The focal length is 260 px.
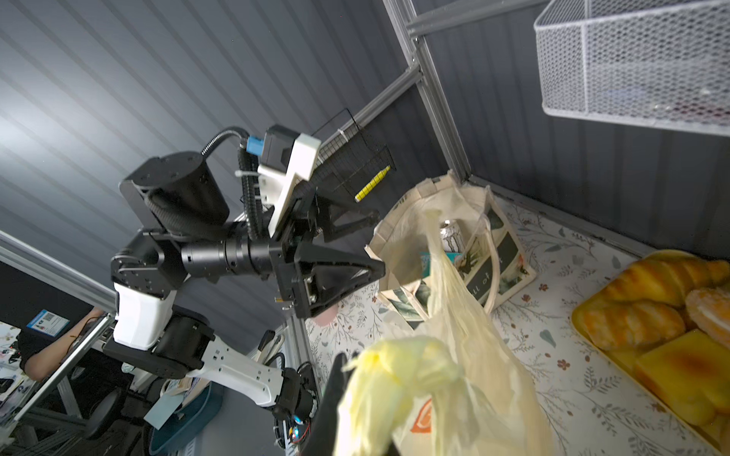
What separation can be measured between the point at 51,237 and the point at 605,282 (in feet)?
3.88

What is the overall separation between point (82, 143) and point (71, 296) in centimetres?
44.5

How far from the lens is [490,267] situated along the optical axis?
0.49 metres

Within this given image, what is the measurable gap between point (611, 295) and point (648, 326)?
0.07 metres

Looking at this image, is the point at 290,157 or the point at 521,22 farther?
the point at 521,22

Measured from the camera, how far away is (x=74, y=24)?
0.47 metres

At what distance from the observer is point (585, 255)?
0.53 meters

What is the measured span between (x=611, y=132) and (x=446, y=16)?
36.8cm

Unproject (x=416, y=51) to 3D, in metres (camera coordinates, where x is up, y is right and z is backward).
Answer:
(0.421, 0.171, -0.675)

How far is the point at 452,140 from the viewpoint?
0.83 meters

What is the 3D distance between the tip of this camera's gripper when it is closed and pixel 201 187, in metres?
0.21

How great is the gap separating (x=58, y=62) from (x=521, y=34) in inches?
33.56

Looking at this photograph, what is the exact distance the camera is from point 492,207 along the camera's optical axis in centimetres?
46.9

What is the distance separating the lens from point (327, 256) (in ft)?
0.71

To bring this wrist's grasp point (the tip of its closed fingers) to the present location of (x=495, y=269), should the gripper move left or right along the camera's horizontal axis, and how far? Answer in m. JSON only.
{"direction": "right", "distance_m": 0.259}

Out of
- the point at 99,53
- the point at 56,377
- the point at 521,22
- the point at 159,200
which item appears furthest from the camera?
the point at 56,377

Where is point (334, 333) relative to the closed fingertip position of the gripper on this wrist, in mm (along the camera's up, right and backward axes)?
(-260, -50, -672)

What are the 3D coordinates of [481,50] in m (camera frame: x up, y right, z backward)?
(0.339, 0.273, -0.539)

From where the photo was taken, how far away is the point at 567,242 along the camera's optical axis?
22.19 inches

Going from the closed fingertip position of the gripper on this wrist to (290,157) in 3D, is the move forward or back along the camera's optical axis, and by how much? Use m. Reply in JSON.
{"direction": "forward", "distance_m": 0.127}

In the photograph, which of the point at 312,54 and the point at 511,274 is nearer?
the point at 511,274

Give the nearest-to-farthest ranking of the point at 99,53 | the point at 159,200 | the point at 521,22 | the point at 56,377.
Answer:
the point at 159,200, the point at 521,22, the point at 99,53, the point at 56,377

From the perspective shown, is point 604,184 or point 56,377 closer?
point 604,184

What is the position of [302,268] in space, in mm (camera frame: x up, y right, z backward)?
(-36, -41, -212)

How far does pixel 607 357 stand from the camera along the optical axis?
0.41 meters

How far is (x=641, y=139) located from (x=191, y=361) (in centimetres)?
80.6

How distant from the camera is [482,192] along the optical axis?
17.86 inches
